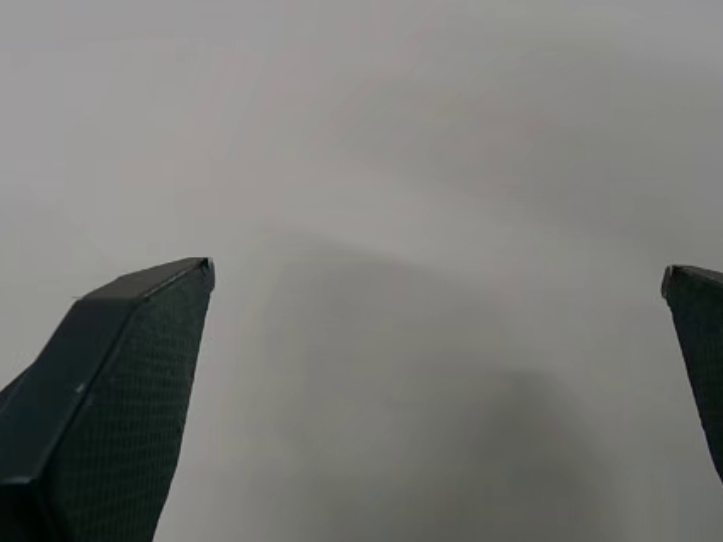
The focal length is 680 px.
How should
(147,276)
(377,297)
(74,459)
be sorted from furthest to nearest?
(377,297) > (147,276) > (74,459)

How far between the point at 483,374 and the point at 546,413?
1.2cm

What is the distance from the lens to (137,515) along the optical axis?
0.244 feet

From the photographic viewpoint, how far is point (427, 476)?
0.10 metres

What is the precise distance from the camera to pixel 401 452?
10.8 cm

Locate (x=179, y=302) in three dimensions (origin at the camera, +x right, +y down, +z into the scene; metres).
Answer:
(-0.023, 0.004, 0.088)

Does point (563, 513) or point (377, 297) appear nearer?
point (563, 513)

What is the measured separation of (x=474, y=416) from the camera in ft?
0.36

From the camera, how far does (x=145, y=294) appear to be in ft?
0.25

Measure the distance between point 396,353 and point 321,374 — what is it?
0.01 m

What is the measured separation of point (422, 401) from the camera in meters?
0.11

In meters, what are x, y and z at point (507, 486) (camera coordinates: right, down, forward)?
(0.022, 0.033, 0.102)

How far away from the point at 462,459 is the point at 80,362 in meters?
0.06

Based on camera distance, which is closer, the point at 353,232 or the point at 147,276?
the point at 147,276

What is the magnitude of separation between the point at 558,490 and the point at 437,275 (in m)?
0.05

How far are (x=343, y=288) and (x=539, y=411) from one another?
43 millimetres

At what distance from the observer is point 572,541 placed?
0.09 meters

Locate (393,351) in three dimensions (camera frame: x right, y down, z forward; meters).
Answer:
(0.006, 0.014, 0.120)

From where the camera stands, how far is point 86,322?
0.234 ft

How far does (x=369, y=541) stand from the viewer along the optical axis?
98 mm

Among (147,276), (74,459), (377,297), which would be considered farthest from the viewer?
(377,297)
